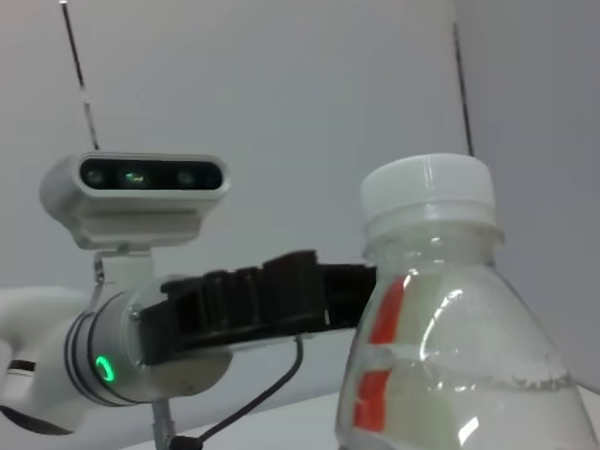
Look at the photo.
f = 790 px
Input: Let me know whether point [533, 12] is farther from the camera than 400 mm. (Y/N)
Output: Y.
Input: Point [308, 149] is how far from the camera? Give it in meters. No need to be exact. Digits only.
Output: 0.86
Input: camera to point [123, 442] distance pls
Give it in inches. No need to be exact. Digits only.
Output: 33
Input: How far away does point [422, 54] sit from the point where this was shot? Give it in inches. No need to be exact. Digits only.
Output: 35
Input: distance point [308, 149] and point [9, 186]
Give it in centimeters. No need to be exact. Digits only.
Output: 31
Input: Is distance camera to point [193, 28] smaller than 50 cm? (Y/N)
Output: N.
